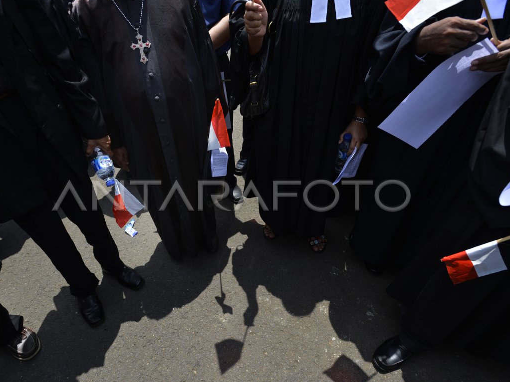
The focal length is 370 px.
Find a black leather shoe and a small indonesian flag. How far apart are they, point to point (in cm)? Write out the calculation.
Black leather shoe: at (128, 278), depth ≈ 158.3 cm
Small indonesian flag: at (474, 263), depth ≈ 97.8 cm
Gap across the image ≈ 110.4 cm
Depth gap = 158.3 − 97.8 = 60.5 cm
Distance = √(gap across the image² + depth gap²) = √(110.4² + 60.5²) = 125.9 cm
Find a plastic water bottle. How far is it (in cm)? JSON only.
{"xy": [342, 152], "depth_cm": 134.1}
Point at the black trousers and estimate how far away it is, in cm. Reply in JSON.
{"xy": [70, 205], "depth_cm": 127.4}
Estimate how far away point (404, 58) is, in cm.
105.4
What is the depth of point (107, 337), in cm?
143.2
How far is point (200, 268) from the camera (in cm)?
167.4
